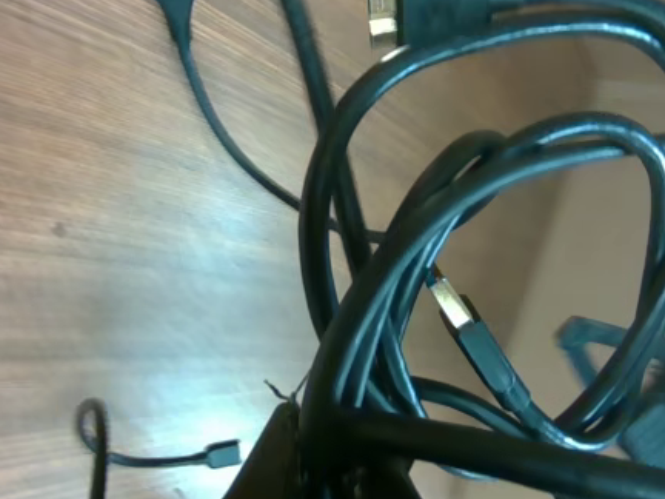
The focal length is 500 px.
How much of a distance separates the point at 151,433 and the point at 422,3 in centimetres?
34.6

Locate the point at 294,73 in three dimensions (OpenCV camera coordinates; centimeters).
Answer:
(-2.7, -12.9, 36.5)

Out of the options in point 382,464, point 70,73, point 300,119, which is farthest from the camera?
point 300,119

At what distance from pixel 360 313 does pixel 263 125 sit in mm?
289

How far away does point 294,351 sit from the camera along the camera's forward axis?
1.478ft

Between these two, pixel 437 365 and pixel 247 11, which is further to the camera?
pixel 437 365

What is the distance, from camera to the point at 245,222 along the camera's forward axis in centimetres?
37.0

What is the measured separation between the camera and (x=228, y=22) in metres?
0.32

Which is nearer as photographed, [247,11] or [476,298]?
[247,11]

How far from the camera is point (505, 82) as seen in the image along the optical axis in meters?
0.59

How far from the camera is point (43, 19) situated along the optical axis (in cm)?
24.3

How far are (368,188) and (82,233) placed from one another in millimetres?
255

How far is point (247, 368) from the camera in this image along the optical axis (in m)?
0.41

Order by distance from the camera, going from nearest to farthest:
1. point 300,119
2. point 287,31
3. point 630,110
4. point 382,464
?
point 382,464, point 287,31, point 300,119, point 630,110

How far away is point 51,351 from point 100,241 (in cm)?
7.1

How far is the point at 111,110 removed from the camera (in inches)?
10.97

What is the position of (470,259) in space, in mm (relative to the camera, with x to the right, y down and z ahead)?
(180, 13, 654)

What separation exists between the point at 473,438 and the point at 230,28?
0.31 metres

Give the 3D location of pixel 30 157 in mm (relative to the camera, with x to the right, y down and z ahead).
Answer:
(-156, -47, 255)

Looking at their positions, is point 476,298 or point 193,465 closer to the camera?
point 193,465

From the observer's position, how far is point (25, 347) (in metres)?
0.28

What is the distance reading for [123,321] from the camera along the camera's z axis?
320 mm

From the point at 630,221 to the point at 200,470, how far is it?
2.322 ft
